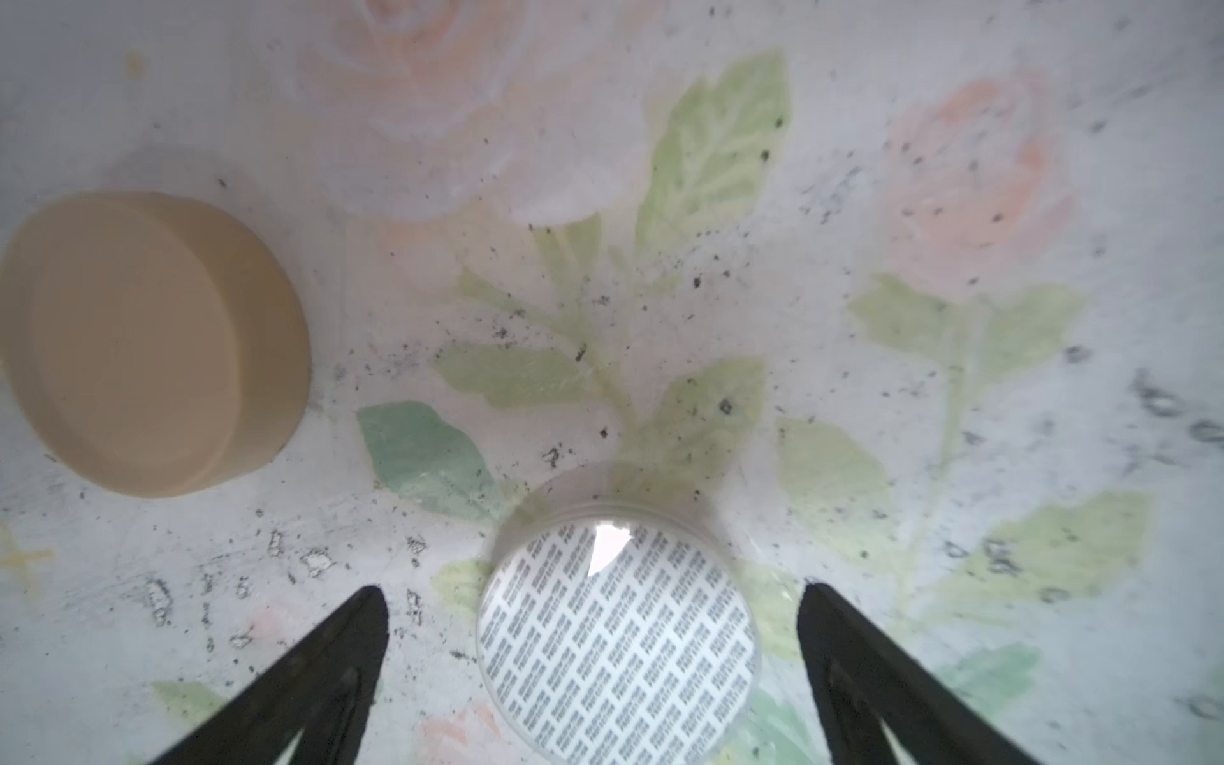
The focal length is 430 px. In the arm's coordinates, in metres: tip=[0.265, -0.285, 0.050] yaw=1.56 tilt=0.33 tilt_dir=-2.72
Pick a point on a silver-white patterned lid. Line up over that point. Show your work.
Silver-white patterned lid: pixel (616, 636)
Where the gripper would land: (612, 544)
Gap right in the picture ≈ 0.001 m
Gap up in the picture ≈ -0.028 m
Picture right, in the arm's axes = (cos(yaw), sin(yaw)) = (cos(1.56), sin(1.56)) = (0.011, 1.000)
Picture up, in the arm's axes = (-sin(yaw), cos(yaw)) = (-1.000, 0.011)
Move = gap right × picture right + gap up × picture up = 0.001 × (0.011, 1.000) + (-0.028) × (-1.000, 0.011) = (0.028, 0.001) m
New position = tip + move = (0.265, -0.285) + (0.028, 0.001) = (0.293, -0.284) m
Length of the move = √(0.028² + 0.001²) = 0.028 m
Lined up before moving (within 0.02 m)? 0.028 ≥ 0.02, so no
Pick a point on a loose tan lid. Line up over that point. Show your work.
Loose tan lid: pixel (152, 345)
Where the gripper would land: (612, 544)
Gap right in the picture ≈ -0.129 m
Gap up in the picture ≈ 0.053 m
Picture right, in the arm's axes = (cos(yaw), sin(yaw)) = (cos(1.56), sin(1.56)) = (0.011, 1.000)
Picture up, in the arm's axes = (-sin(yaw), cos(yaw)) = (-1.000, 0.011)
Move = gap right × picture right + gap up × picture up = -0.129 × (0.011, 1.000) + 0.053 × (-1.000, 0.011) = (-0.054, -0.128) m
New position = tip + move = (0.265, -0.285) + (-0.054, -0.128) = (0.211, -0.413) m
Length of the move = √((-0.054)² + (-0.128)²) = 0.139 m
Lined up before moving (within 0.02 m)? 0.139 ≥ 0.02, so no
